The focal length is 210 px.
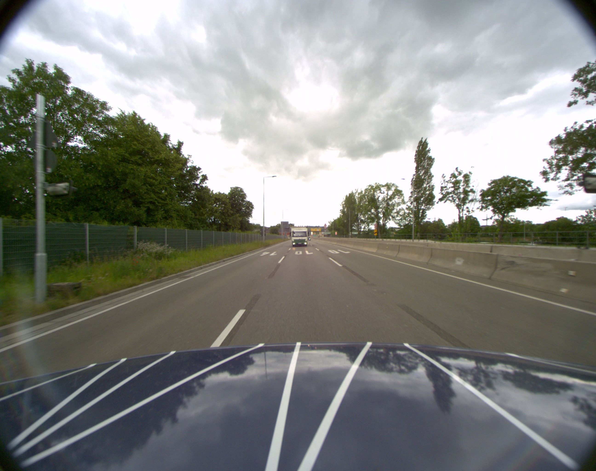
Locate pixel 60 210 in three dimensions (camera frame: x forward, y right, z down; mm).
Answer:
(13647, -15584, -1789)

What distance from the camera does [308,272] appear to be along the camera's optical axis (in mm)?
9608

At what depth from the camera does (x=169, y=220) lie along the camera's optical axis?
2023 centimetres

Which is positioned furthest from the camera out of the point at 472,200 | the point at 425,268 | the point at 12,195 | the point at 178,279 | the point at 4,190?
the point at 472,200

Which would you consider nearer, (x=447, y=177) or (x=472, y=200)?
(x=472, y=200)

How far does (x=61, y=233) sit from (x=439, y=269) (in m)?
15.0

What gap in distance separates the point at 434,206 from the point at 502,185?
651 inches

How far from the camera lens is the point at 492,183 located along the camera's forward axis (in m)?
27.3

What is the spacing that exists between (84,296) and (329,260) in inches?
442

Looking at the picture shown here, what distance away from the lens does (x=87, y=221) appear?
14.1 metres

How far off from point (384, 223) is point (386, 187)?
32.8ft

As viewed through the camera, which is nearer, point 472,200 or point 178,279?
point 178,279

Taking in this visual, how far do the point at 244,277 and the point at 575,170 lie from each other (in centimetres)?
2821

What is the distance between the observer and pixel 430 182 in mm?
39932

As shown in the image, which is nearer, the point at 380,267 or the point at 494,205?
the point at 380,267

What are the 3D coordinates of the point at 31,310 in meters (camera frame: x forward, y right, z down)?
(4.36, -5.56, 1.51)

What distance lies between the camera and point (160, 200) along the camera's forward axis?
1945cm

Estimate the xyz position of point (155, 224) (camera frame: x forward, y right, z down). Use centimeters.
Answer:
(1875, -1284, -121)

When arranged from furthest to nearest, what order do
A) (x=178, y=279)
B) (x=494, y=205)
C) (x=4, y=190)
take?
(x=494, y=205) → (x=4, y=190) → (x=178, y=279)

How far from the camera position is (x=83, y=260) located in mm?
8428

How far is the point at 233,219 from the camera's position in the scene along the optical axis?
46.7 metres

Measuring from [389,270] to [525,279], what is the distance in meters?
4.41

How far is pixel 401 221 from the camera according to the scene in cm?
4923
